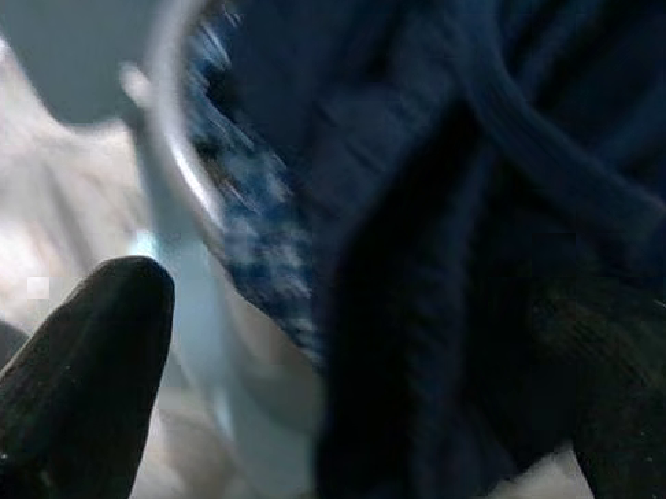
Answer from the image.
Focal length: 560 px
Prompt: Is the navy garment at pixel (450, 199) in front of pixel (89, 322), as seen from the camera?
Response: no

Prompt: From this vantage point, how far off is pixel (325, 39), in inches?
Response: approx. 6.7 in

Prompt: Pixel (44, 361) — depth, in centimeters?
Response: approx. 6.5 cm

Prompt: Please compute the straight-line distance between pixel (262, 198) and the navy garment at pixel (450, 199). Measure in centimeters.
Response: approx. 10.2 cm

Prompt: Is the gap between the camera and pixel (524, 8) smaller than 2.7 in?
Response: no

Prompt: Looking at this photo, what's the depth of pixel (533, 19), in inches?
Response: approx. 4.5 in

